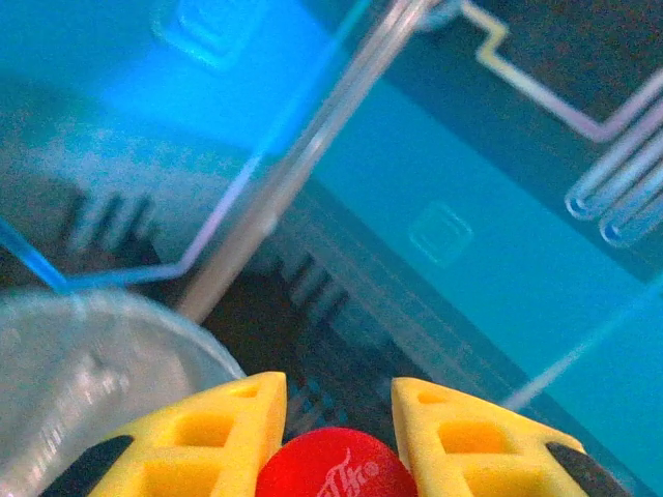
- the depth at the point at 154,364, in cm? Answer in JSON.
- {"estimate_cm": 38.1}
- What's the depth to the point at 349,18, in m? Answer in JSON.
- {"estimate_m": 0.547}
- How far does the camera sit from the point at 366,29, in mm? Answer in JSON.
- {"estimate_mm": 589}
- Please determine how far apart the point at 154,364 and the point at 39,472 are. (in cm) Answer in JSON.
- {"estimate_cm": 11.1}
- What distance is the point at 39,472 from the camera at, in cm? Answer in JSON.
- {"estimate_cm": 30.2}
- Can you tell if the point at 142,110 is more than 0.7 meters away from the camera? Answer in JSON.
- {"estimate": false}
